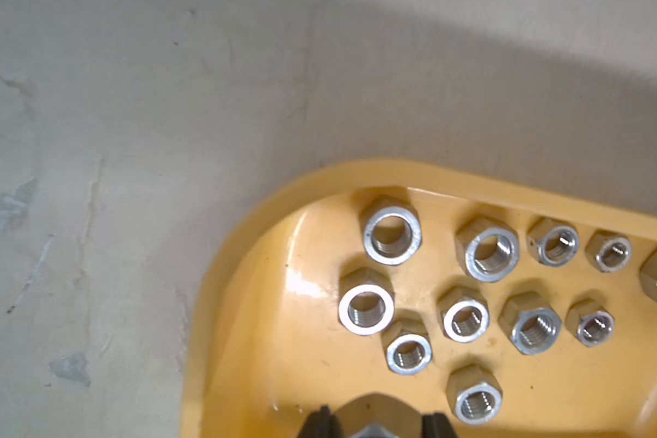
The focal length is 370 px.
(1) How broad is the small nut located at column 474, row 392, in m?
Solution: 0.025m
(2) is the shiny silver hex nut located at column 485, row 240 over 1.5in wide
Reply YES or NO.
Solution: NO
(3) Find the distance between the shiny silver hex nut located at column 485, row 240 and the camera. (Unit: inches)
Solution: 6.3in
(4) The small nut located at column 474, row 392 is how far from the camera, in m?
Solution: 0.172m
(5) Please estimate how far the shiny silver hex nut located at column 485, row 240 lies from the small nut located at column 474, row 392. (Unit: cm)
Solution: 6.8cm
